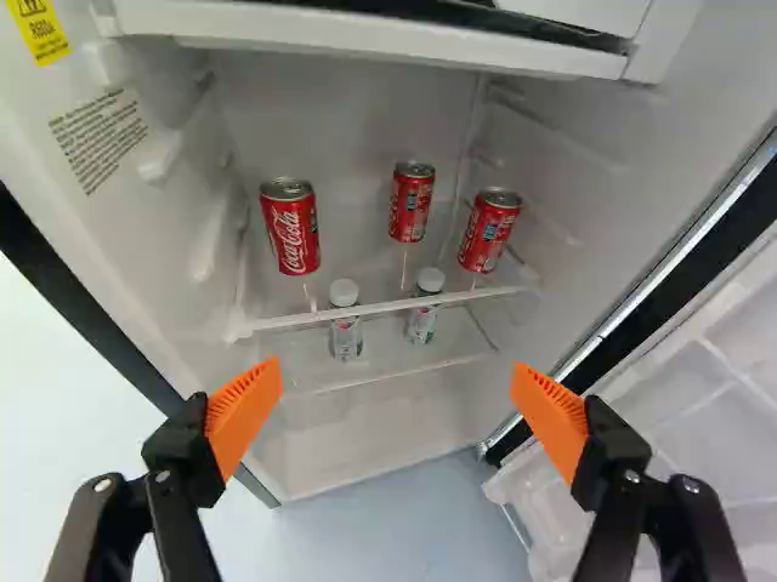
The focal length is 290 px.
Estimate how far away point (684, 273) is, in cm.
25.8
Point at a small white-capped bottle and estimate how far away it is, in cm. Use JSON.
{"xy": [346, 344], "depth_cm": 45.5}
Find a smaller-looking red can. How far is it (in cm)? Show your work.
Location: (498, 205)
Endpoints: (476, 271), (503, 188)
Apparent size = √((503 − 476)² + (271 − 188)²) = 87 px
Actual size ≈ 10.8 cm
Distance from the camera = focal length × actual size ÷ apparent size = 290 × 10.8 ÷ 87 = 36.0 cm
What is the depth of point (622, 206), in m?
0.291
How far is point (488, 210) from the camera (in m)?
0.342
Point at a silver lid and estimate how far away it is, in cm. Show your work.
Location: (282, 188)
Endpoints: (260, 188), (311, 188)
Apparent size = 311 − 260 = 51 px
Actual size ≈ 5.1 cm
Distance from the camera = focal length × actual size ÷ apparent size = 290 × 5.1 ÷ 51 = 29.0 cm
